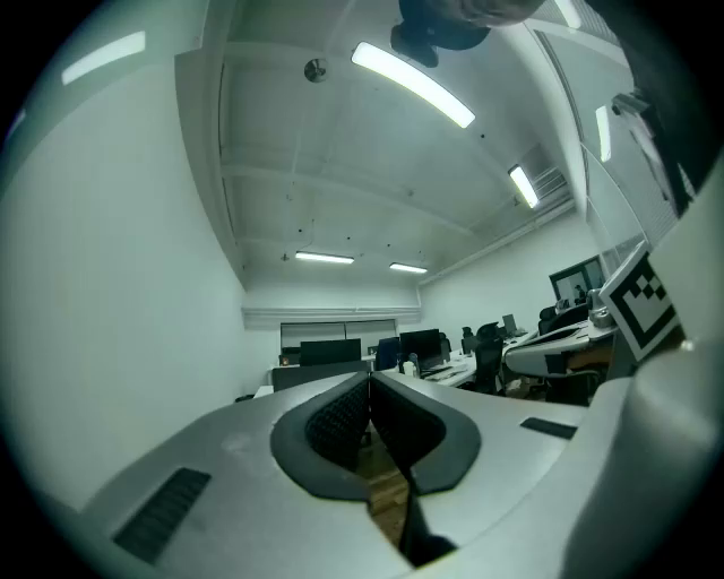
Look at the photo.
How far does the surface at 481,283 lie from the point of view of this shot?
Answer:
About 3854 mm.
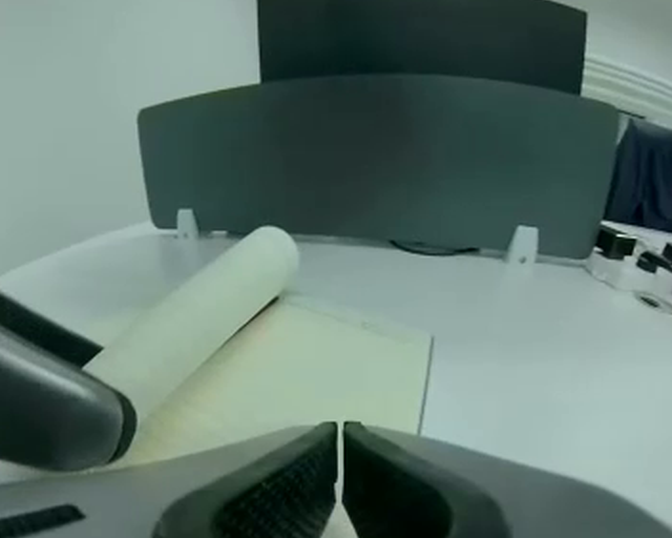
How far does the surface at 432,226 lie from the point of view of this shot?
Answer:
About 418 mm.
